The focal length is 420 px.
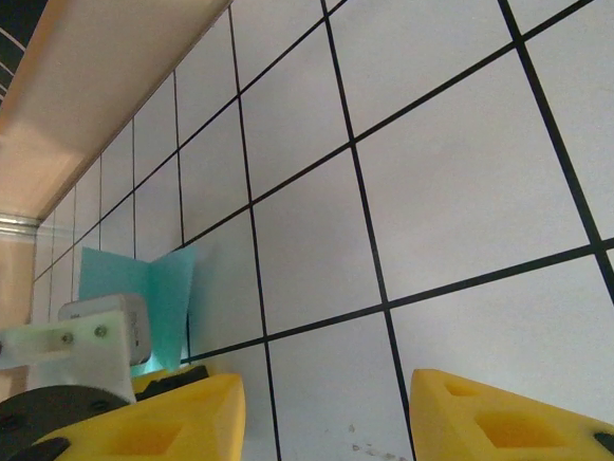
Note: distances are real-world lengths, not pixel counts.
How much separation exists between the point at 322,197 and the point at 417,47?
0.101 metres

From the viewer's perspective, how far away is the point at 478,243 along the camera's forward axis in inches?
7.45

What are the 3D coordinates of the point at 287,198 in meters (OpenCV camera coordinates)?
(-0.013, -0.022, 0.287)

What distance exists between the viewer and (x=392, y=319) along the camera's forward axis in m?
0.215

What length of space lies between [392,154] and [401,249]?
5.3cm

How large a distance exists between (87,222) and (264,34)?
38.7 cm

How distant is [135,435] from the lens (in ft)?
0.231

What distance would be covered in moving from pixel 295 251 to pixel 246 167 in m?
0.091

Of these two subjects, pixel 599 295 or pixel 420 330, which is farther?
pixel 420 330

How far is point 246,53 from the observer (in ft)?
1.151

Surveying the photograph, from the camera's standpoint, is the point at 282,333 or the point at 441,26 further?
the point at 282,333

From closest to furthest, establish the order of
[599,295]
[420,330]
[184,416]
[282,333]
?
1. [184,416]
2. [599,295]
3. [420,330]
4. [282,333]

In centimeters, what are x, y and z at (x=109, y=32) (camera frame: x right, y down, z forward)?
(-20.1, -20.2, 43.1)

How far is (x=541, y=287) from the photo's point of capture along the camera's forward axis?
0.550 feet

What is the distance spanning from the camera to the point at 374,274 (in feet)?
0.745

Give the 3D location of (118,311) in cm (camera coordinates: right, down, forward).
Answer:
(-10.5, 4.5, 23.3)

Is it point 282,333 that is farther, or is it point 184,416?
point 282,333

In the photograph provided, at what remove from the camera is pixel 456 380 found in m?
0.082

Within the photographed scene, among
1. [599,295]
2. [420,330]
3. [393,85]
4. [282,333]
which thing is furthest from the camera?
[282,333]

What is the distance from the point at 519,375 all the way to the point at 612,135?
102 mm

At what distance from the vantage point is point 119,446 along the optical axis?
68mm

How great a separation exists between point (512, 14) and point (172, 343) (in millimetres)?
331

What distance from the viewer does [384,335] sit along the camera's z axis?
0.711 ft
